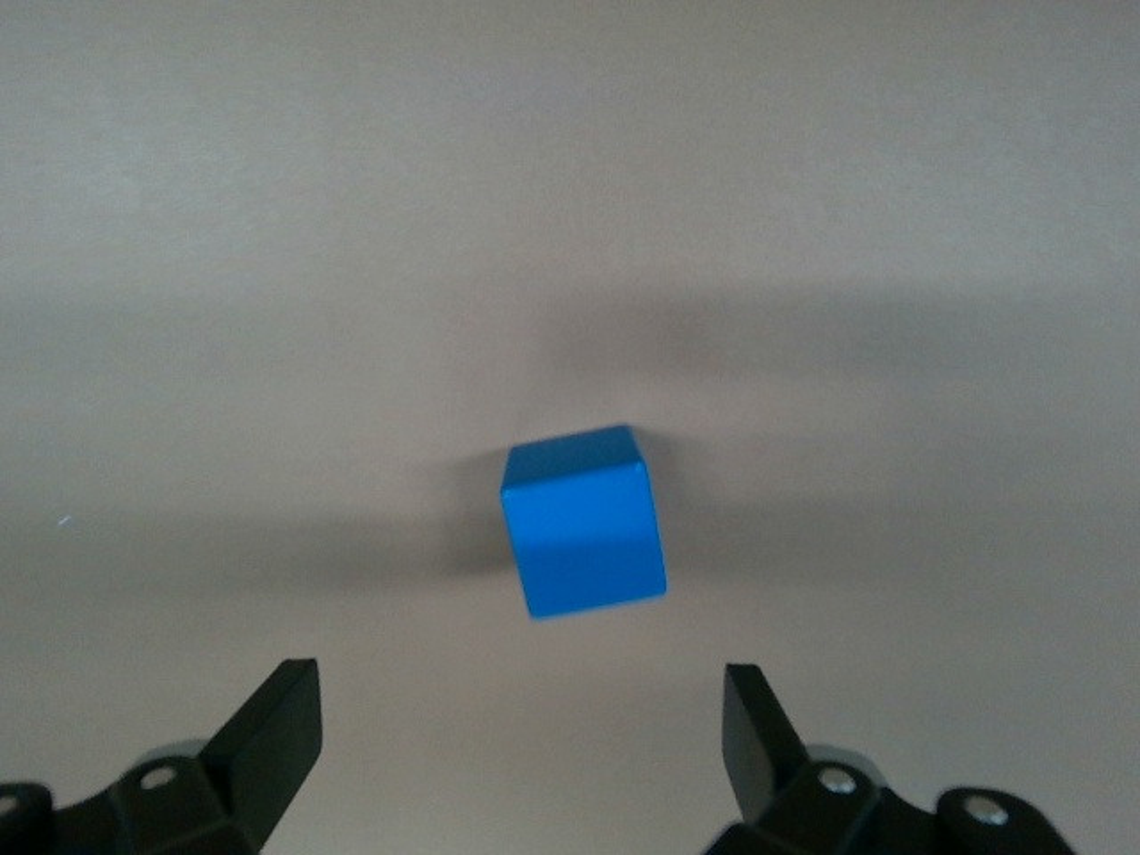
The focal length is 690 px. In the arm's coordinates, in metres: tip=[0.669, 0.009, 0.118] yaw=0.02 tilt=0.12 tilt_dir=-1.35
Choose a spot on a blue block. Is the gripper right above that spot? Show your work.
Blue block: pixel (576, 494)
Where the gripper would land: (535, 559)
Gap right in the image ~ 0.014 m
Gap up in the image ~ 0.023 m
Image right, in the arm's axes = (cos(yaw), sin(yaw)) = (cos(0.02), sin(0.02)) = (1.000, 0.020)
Image up, in the arm's axes = (-sin(yaw), cos(yaw)) = (-0.020, 1.000)
Move = gap right * image right + gap up * image up = 0.014 * (1.000, 0.020) + 0.023 * (-0.020, 1.000) = (0.014, 0.023) m
Target = tip + move = (0.669, 0.009) + (0.014, 0.023) = (0.683, 0.032) m
Length of the move = sqrt(0.014**2 + 0.023**2) = 0.027 m
Lined up (within 0.02 m)? 0.027 >= 0.02, so no
